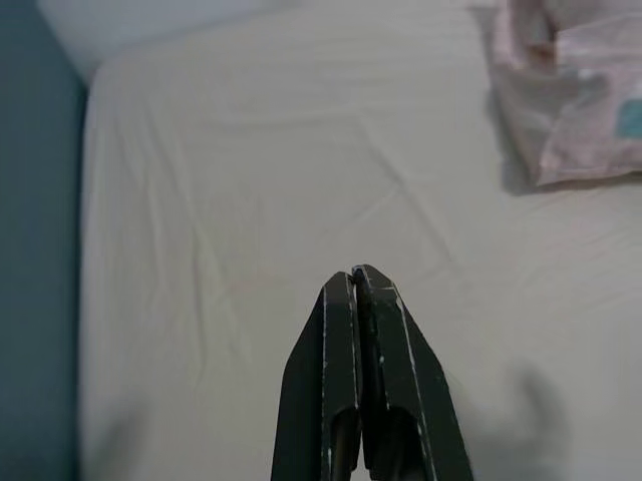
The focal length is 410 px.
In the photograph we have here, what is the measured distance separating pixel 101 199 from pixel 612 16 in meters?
0.620

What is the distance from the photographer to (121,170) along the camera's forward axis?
0.533m

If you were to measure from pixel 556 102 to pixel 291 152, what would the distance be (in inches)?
12.20

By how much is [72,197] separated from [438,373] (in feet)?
1.816

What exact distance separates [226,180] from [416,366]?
0.474m

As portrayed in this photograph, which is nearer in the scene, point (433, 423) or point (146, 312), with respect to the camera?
point (433, 423)

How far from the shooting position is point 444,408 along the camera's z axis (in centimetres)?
6.6

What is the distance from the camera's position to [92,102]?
622 millimetres

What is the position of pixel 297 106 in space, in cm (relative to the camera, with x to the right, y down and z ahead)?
(-3.8, -19.1, 58.7)

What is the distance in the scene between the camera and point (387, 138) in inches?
20.86

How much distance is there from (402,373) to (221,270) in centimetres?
39.5

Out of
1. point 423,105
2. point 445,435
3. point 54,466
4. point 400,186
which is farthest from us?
point 423,105

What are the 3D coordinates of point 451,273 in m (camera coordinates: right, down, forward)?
(0.131, 0.035, 0.418)

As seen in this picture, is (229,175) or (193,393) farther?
(229,175)

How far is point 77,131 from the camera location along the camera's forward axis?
22.87 inches

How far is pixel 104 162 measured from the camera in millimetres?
542

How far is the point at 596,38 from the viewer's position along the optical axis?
0.431 meters

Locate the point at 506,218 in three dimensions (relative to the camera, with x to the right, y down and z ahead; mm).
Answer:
(199, -22, 445)

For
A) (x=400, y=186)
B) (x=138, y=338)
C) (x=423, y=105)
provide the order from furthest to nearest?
1. (x=423, y=105)
2. (x=400, y=186)
3. (x=138, y=338)

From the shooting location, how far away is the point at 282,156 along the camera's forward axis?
52.8 cm

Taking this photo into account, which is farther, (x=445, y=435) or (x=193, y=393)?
(x=193, y=393)

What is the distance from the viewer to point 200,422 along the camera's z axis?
0.359m

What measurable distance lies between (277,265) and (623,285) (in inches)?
13.61
